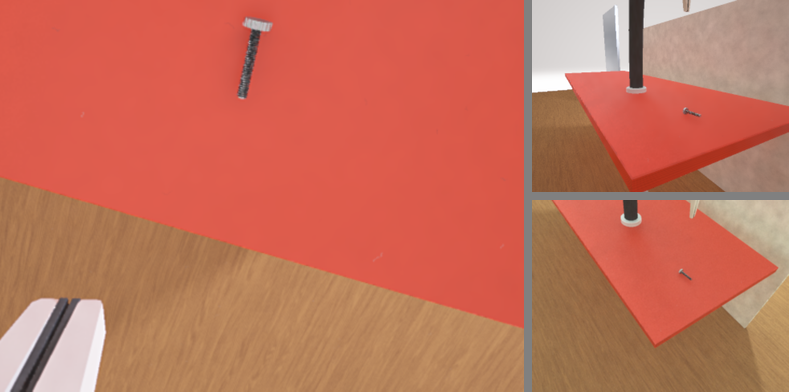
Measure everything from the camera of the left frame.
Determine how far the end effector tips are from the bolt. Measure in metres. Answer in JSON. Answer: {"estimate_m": 0.245}
